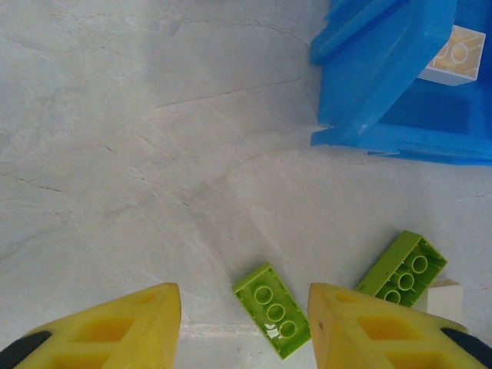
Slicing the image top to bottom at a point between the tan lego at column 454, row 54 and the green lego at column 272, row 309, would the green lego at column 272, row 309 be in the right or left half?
left
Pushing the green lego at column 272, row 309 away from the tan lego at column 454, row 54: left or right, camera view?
left
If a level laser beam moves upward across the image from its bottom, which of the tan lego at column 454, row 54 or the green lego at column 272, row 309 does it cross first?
the green lego
